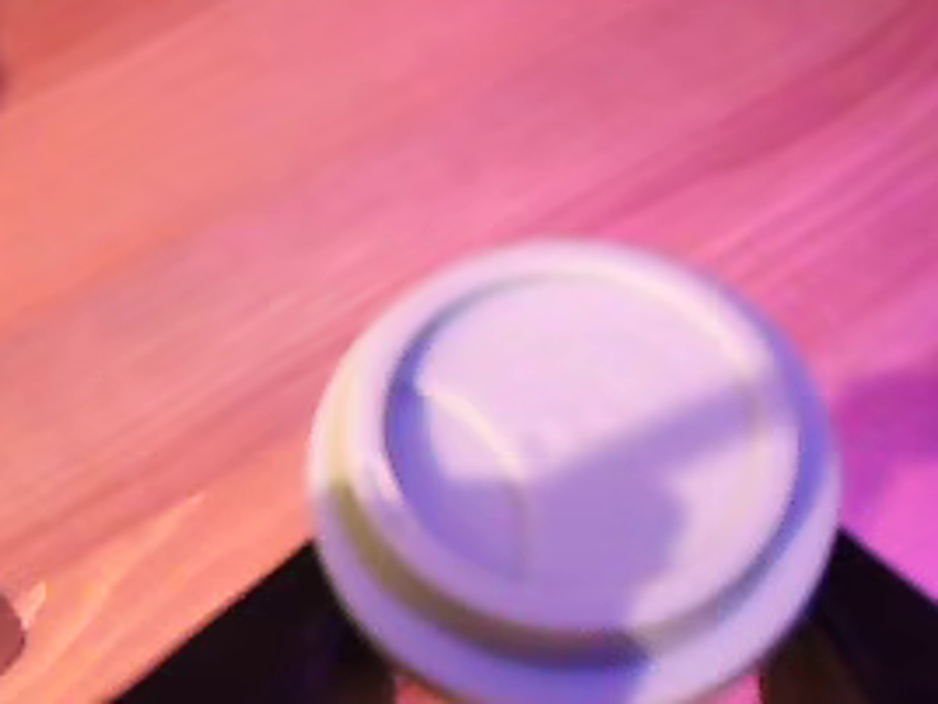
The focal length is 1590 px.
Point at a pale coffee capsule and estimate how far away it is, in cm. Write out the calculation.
Location: (575, 492)
Edge pixels: (404, 668), (743, 304)
Size in the image = √((743 - 404)² + (668 - 304)²) = 497 px
Physical size ≈ 3.1 cm
Depth = focal length × physical size / size in the image = 1590 × 3.1 / 497 = 9.9 cm
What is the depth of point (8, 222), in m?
0.32
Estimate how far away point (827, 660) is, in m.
0.10
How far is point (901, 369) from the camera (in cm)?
30.0
